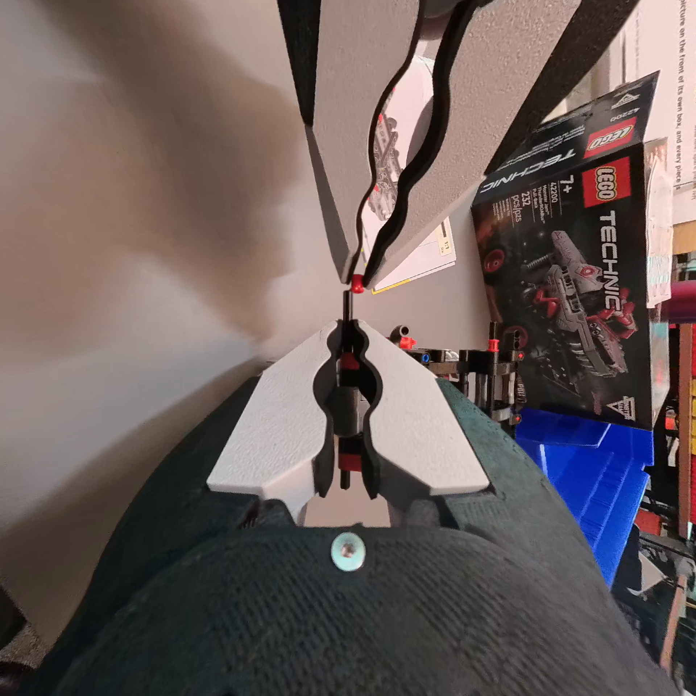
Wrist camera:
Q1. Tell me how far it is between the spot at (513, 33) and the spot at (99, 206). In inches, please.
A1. Just about 7.1 in.

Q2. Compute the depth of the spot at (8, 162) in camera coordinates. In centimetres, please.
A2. The spot at (8, 162) sits about 12.7 cm away.

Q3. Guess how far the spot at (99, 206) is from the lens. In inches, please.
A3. Around 5.8 in.

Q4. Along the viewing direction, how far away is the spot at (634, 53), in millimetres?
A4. 281 mm from the camera.

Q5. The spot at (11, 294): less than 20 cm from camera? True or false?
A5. True.

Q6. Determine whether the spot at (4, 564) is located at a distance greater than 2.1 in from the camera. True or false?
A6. True.

